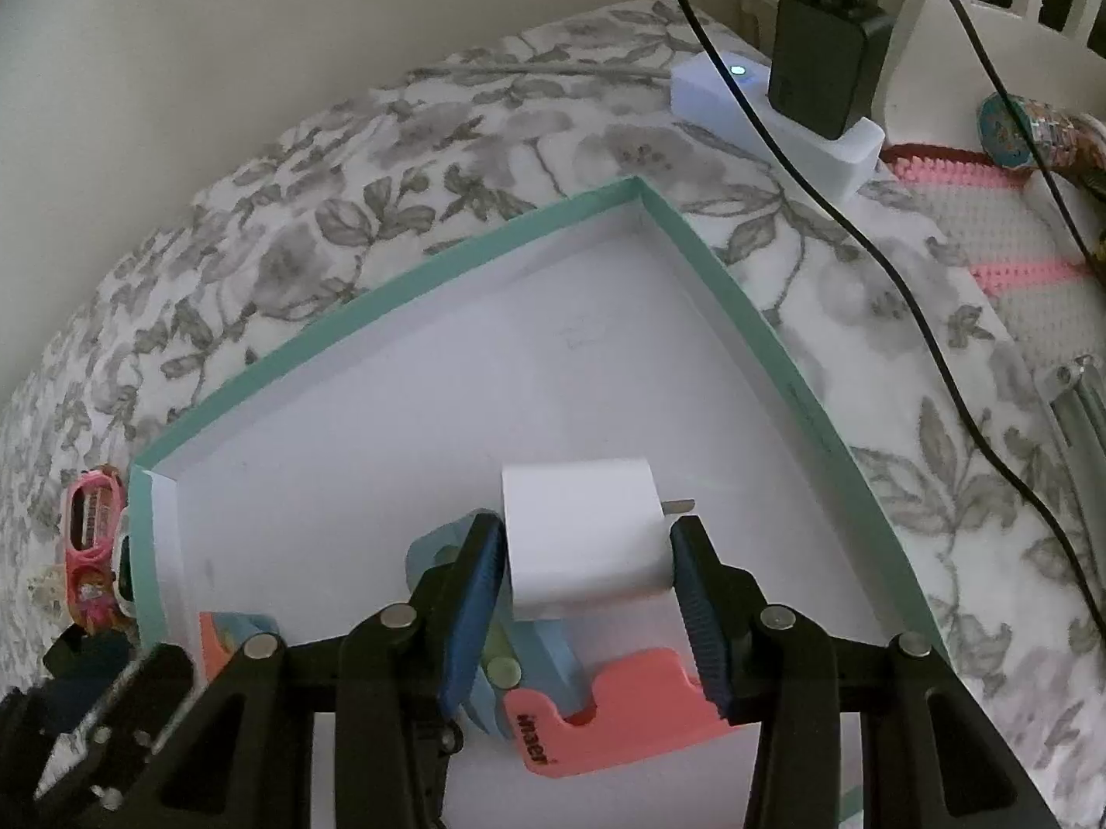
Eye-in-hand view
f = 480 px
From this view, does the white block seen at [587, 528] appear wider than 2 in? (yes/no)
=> No.
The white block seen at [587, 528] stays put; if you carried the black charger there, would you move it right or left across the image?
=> Left.
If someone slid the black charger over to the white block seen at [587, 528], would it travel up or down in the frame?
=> Down.
